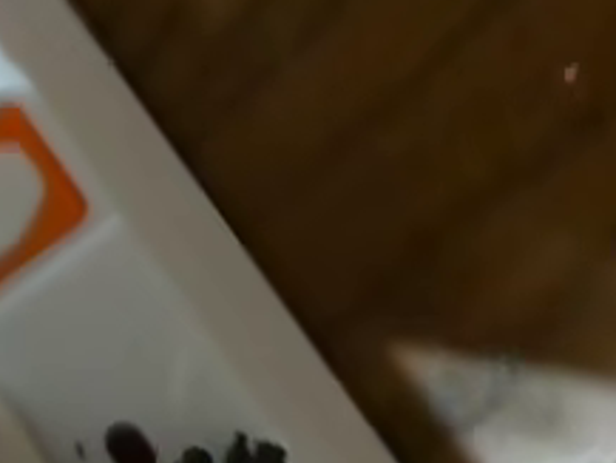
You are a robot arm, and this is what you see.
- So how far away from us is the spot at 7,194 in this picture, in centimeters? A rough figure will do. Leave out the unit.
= 10
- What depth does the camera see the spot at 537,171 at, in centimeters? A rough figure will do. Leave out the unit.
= 10
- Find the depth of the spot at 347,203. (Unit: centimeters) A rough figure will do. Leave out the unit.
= 11
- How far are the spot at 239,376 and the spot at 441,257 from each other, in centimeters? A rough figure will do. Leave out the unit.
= 3
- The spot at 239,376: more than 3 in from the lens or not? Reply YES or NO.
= YES
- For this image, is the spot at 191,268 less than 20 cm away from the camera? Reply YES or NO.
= YES
